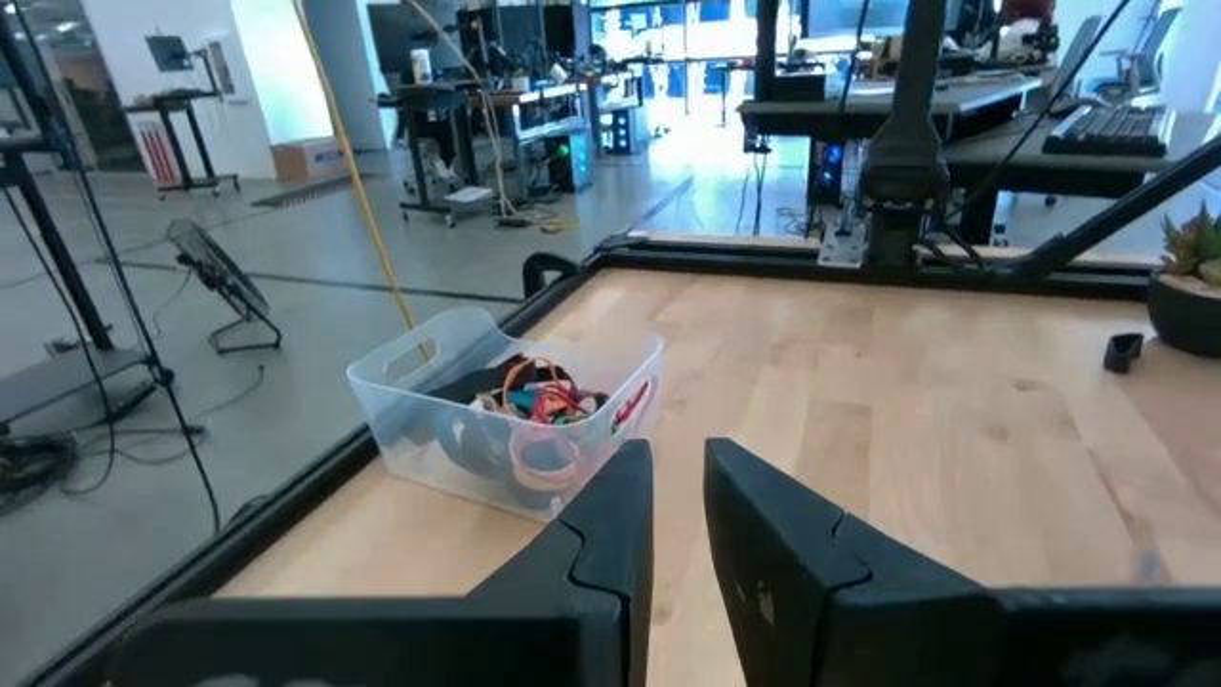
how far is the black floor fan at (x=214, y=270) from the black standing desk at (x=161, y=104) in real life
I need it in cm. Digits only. 357.6
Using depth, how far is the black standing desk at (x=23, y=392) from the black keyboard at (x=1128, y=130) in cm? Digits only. 328.1
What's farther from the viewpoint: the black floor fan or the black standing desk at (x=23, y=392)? black floor fan
